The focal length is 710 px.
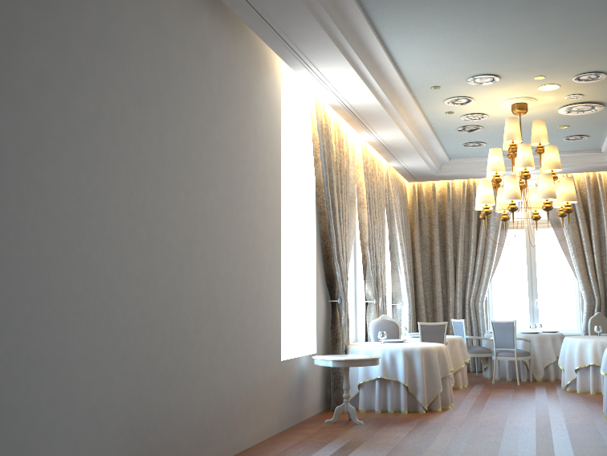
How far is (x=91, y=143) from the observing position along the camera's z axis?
186 inches

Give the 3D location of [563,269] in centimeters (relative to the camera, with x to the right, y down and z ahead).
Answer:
(769, 124, 2096)

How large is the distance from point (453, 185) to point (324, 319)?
6.82 metres

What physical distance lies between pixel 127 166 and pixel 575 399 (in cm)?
797

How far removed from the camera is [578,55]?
8.41 m

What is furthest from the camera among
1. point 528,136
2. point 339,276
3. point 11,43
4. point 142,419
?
point 528,136

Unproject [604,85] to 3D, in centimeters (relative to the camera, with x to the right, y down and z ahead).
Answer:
(412, -194, 956)

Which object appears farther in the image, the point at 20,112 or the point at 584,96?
the point at 584,96

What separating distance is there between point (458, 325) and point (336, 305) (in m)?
4.53

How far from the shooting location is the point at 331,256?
9.70 meters

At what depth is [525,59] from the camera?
337 inches

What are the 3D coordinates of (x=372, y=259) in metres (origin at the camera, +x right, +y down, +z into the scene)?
(1.16, 0.53, 12.00)

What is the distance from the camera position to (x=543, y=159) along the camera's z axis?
10340 millimetres

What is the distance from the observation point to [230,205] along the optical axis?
6852mm

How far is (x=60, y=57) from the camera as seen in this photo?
4436 millimetres

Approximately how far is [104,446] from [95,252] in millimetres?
1277

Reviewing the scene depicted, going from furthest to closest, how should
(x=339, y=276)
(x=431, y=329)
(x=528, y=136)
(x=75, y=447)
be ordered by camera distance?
1. (x=528, y=136)
2. (x=431, y=329)
3. (x=339, y=276)
4. (x=75, y=447)

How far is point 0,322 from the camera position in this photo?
3.89 m

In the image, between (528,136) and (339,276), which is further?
(528,136)

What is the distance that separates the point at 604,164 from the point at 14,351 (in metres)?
12.5

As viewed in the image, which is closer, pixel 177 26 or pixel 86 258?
pixel 86 258

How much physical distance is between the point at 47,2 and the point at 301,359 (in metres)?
5.55

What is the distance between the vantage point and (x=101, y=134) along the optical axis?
4837 millimetres
